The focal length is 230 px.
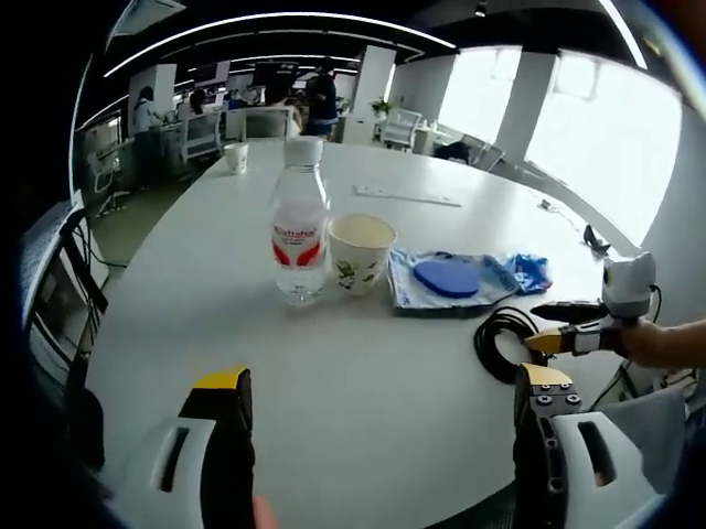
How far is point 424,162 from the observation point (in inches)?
36.71

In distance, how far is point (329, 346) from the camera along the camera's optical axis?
0.740 ft

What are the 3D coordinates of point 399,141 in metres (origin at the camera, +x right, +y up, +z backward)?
(0.353, 1.827, -2.899)

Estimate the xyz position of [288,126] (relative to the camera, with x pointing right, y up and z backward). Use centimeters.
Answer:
(-70.5, 119.4, -154.7)

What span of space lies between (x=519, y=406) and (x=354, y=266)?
198 millimetres

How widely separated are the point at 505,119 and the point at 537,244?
2.867 metres

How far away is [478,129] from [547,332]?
3644mm

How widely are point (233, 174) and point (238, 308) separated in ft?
1.577

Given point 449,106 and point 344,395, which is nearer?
point 344,395

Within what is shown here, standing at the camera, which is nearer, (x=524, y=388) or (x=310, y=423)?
(x=524, y=388)

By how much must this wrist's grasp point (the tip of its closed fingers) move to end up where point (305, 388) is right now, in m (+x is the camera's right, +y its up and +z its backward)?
(-0.060, -0.055, -0.062)

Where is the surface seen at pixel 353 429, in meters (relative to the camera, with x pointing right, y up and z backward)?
(-0.018, -0.134, -0.166)

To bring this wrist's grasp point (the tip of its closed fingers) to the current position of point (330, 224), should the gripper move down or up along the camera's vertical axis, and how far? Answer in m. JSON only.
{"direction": "up", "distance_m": 0.102}

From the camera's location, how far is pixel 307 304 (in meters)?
0.256

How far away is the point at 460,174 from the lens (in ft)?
2.993

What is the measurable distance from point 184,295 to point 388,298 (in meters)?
0.267

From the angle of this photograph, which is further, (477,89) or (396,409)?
(477,89)

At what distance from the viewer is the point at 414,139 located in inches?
118.66

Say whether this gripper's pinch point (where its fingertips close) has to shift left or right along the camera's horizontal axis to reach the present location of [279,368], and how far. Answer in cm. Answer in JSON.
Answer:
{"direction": "left", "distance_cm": 8.7}

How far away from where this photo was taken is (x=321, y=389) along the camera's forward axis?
0.189 meters

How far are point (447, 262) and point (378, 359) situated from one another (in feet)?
0.644

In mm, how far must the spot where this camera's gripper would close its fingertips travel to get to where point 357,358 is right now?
104

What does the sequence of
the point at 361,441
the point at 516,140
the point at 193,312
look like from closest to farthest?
1. the point at 361,441
2. the point at 193,312
3. the point at 516,140

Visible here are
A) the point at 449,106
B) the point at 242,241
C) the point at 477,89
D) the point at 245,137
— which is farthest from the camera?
the point at 449,106

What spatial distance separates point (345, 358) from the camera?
21.9 centimetres

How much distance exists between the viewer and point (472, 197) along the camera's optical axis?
68.9 centimetres

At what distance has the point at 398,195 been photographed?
1.832 feet
